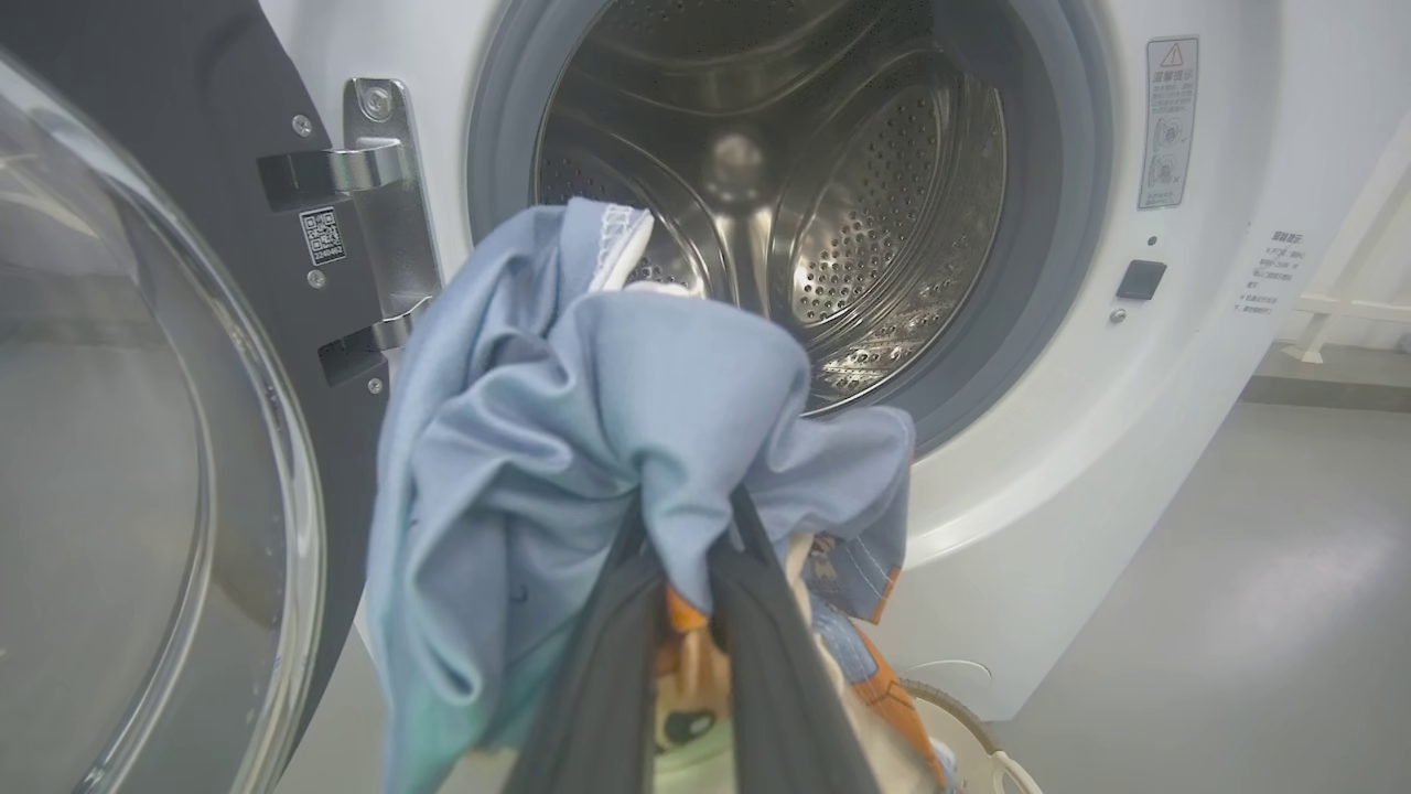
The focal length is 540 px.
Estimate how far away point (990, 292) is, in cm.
34.0
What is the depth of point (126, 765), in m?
0.155
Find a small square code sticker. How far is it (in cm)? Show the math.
Location: (321, 234)
Opposite edges: (315, 209), (330, 262)
Apparent size = √((330 − 315)² + (262 − 209)²) = 55 px
Physical size ≈ 2.1 cm
Depth = focal length × physical size ÷ apparent size = 540 × 2.1 ÷ 55 = 20.6 cm
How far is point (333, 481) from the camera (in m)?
0.239
